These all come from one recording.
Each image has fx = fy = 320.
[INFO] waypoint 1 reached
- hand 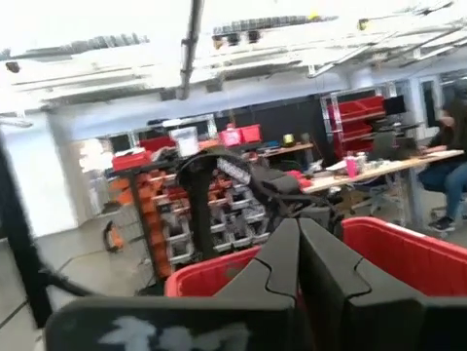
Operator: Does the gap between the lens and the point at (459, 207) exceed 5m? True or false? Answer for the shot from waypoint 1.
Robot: false
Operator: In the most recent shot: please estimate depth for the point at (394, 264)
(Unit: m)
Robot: approx. 0.57m
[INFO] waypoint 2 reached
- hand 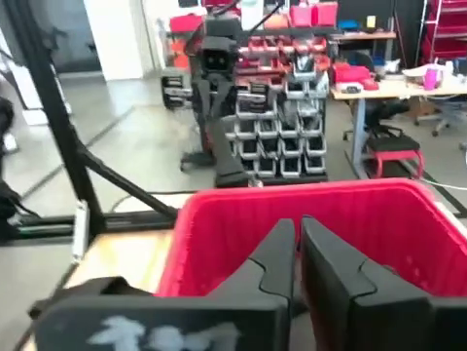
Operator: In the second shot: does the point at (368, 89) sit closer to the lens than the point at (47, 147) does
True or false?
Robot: true
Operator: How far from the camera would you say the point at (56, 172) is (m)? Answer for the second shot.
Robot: approx. 3.11m
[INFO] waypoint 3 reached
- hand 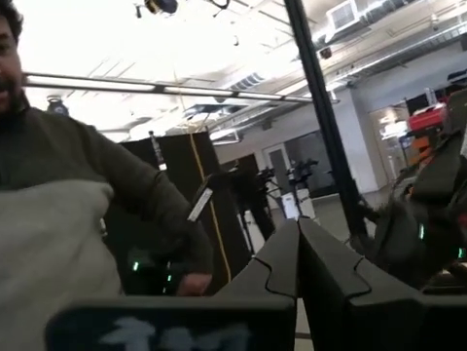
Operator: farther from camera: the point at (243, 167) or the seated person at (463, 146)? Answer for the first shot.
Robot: the seated person at (463, 146)
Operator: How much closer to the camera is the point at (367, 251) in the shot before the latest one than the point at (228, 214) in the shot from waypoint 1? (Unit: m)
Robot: 1.80m
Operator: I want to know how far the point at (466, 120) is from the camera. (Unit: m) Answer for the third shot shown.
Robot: approx. 0.45m
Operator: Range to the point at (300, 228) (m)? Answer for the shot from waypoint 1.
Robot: approx. 0.09m
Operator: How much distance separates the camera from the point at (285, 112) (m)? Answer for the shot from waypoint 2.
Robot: approx. 2.31m
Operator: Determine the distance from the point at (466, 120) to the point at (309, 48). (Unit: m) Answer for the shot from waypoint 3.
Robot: approx. 0.41m
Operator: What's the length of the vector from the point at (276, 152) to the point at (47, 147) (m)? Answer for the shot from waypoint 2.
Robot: approx. 2.72m
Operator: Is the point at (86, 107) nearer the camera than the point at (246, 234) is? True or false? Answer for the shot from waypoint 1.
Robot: false
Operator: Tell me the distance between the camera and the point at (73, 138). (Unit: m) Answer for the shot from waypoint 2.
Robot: approx. 0.75m
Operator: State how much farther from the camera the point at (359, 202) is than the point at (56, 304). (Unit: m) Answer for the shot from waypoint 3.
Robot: approx. 0.21m
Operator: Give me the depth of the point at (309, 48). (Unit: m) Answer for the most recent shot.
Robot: approx. 0.74m
